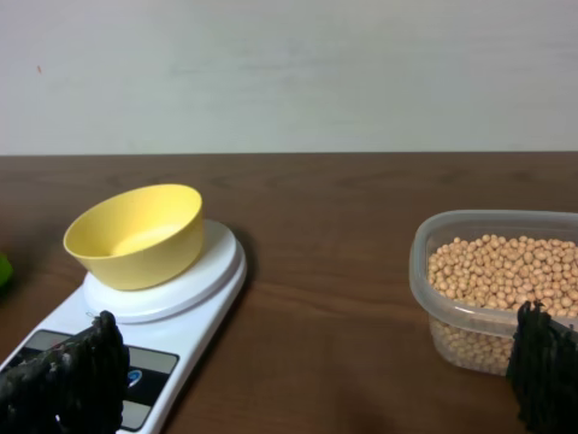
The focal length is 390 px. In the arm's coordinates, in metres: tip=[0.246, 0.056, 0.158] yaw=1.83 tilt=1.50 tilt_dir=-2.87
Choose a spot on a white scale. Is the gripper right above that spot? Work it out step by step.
White scale: at (169, 314)
Where the gripper would land: below the picture
Error right in the picture ≈ -0.132 m
Error up in the picture ≈ 0.163 m
Picture right, in the arm's axes = (cos(yaw), sin(yaw)) = (cos(1.83), sin(1.83)) = (-0.256, 0.967)
Picture up, in the arm's axes = (-sin(yaw), cos(yaw)) = (-0.967, -0.256)
Move = error right * picture right + error up * picture up = -0.132 * (-0.256, 0.967) + 0.163 * (-0.967, -0.256) = (-0.124, -0.169) m
Goal = tip + move = (0.246, 0.056) + (-0.124, -0.169) = (0.122, -0.113) m
Distance to move = sqrt((-0.124)^2 + (-0.169)^2) = 0.210 m
Lined up (within 0.02 m)? 0.210 >= 0.02, so no
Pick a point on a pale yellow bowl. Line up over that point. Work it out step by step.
Pale yellow bowl: at (135, 239)
Where the gripper would land: below the picture
Error right in the picture ≈ -0.190 m
Error up in the picture ≈ 0.254 m
Picture right, in the arm's axes = (cos(yaw), sin(yaw)) = (cos(1.83), sin(1.83)) = (-0.256, 0.967)
Picture up, in the arm's axes = (-sin(yaw), cos(yaw)) = (-0.967, -0.256)
Move = error right * picture right + error up * picture up = -0.190 * (-0.256, 0.967) + 0.254 * (-0.967, -0.256) = (-0.197, -0.249) m
Goal = tip + move = (0.246, 0.056) + (-0.197, -0.249) = (0.049, -0.193) m
Distance to move = sqrt((-0.197)^2 + (-0.249)^2) = 0.318 m
Lined up before moving (within 0.02 m)? 0.318 >= 0.02, so no
